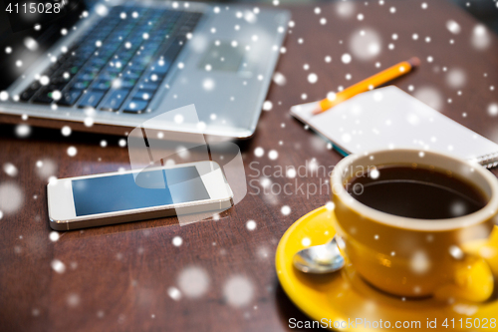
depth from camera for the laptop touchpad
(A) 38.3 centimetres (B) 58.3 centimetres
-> B
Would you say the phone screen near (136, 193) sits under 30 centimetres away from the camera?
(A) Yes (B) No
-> B
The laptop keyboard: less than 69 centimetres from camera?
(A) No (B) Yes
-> B
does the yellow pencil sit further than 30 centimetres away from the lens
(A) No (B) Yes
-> B
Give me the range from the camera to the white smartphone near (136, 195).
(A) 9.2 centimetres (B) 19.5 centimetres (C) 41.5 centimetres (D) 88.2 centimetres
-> C
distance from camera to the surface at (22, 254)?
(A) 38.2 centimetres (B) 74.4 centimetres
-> A
